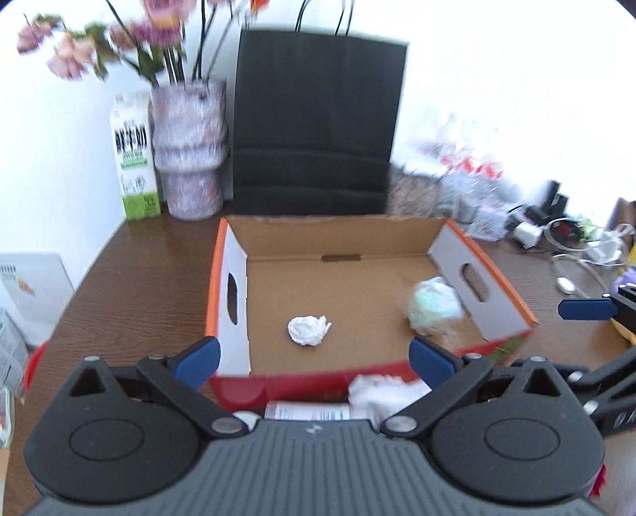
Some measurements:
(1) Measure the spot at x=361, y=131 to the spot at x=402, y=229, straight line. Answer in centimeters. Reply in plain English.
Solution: The distance separating the spot at x=361, y=131 and the spot at x=402, y=229 is roughly 16.6 cm.
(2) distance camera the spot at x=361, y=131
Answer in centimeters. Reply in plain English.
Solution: The spot at x=361, y=131 appears at a camera distance of 42.7 cm.
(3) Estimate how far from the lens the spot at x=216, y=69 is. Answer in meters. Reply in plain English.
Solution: In this image, the depth of the spot at x=216, y=69 is roughly 0.423 m.
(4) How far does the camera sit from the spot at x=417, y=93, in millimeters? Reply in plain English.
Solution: In camera coordinates, the spot at x=417, y=93 has a depth of 491 mm.
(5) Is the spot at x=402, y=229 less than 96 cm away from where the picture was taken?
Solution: yes
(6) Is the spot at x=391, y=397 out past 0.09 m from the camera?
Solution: yes
